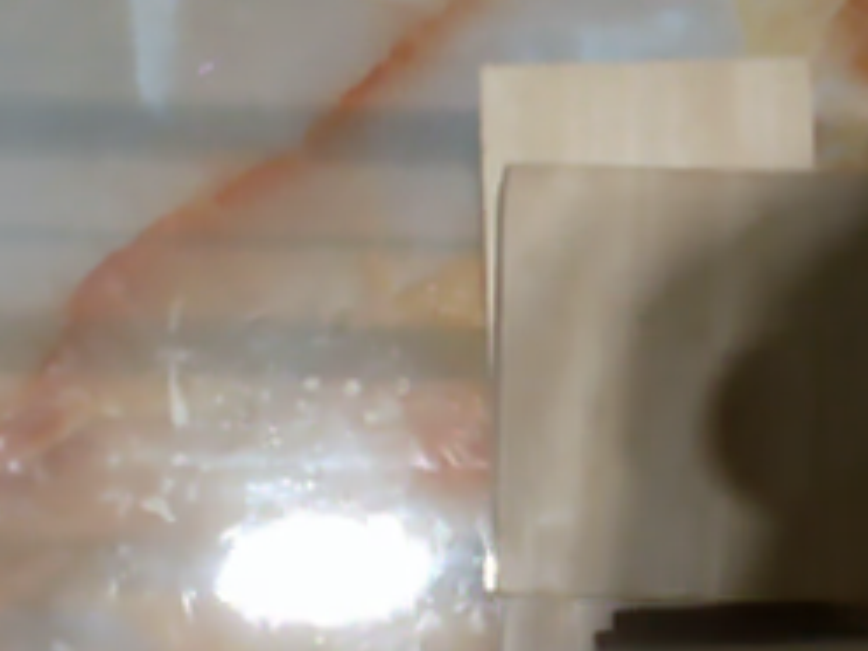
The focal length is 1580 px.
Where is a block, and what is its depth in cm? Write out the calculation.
Pixel: (708, 330)
Edge pixels: (703, 601), (711, 174)
Size in pixels = sqrt((711 - 703)^2 + (601 - 174)^2) = 427 px
Actual size ≈ 5.9 cm
Depth = focal length * actual size / size in pixels = 1580 * 5.9 / 427 = 21.8 cm
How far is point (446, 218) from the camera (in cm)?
33.3
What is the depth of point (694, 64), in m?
0.278
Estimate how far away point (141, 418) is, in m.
0.328
